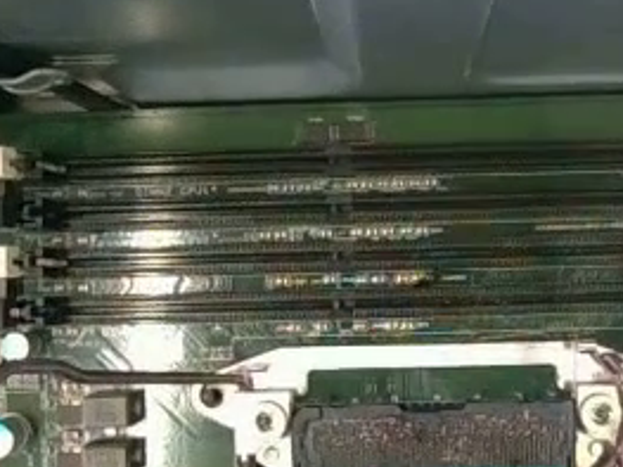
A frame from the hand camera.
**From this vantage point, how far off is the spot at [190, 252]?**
~205 millimeters.

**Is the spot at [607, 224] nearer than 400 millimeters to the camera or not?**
Yes.

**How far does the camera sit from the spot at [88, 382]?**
~205 millimeters.

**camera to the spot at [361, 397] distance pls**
~199 millimeters.

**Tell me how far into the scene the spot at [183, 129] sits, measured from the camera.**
~207 millimeters.

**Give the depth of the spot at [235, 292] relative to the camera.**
~204 millimeters.

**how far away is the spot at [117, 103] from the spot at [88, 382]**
~61 millimeters.

